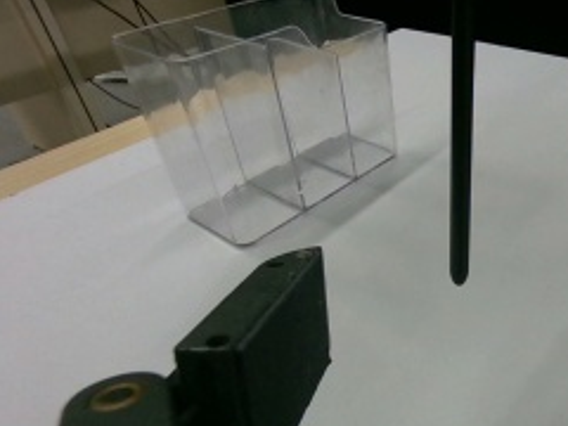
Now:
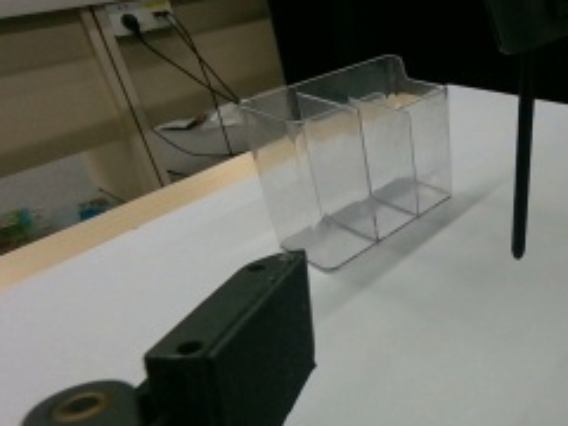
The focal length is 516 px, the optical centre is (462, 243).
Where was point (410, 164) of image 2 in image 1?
[342, 117]
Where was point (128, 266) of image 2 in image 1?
out of view
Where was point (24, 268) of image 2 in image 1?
out of view
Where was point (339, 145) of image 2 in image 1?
[245, 92]
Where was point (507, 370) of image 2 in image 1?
[452, 373]
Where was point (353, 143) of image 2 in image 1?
[265, 89]
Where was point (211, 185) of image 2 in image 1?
[122, 143]
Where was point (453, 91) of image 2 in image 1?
[408, 37]
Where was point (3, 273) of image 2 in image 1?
out of view
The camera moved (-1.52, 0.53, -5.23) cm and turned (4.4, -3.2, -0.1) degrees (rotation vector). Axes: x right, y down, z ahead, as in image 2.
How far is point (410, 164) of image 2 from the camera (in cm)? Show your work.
In image 1: (342, 117)
Lens distortion: small
Corrected for the turn = (342, 117) rotated by (-4.4, 3.2, 0.1) degrees = (374, 159)
Parallax in x = 374 - 410 = -36 px
Pixels from centre = 374 - 462 = -88 px
Depth = (focal length * move right - pixels from centre * move ahead) / parallax = (516 * (-1.52) - (-88) * (-5.23)) / (-36) = (-784.32 - 460.24) / (-36) = -1244.56 / (-36) = 34.6 cm
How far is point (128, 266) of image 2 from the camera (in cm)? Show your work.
In image 1: out of view, so can't triangulate
Depth by eye ~ 34.6 cm
